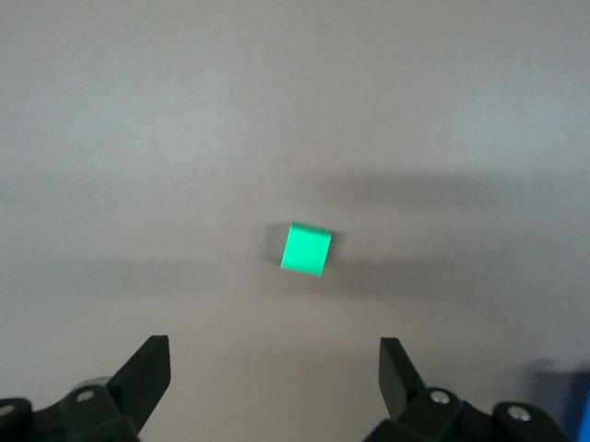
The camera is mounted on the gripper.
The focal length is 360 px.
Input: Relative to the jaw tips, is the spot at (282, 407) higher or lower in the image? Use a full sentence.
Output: In the image, the spot at (282, 407) appears lower than the jaw tips.
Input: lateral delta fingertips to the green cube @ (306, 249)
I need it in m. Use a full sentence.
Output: Lining my fingers up with the green cube @ (306, 249) takes a sideways move of 0.017 m right.
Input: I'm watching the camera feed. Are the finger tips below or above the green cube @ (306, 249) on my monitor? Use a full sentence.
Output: The finger tips appear below the green cube @ (306, 249) in the photo.
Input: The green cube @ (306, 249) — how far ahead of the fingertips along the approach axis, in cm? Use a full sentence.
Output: The gripper's remaining advance to be level with the green cube @ (306, 249) is 13.1 cm.
